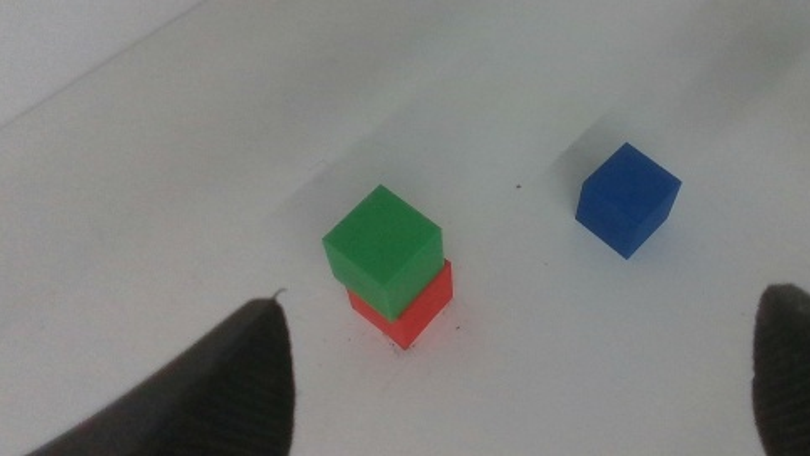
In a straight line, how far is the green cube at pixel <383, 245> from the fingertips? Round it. approx. 13 inches
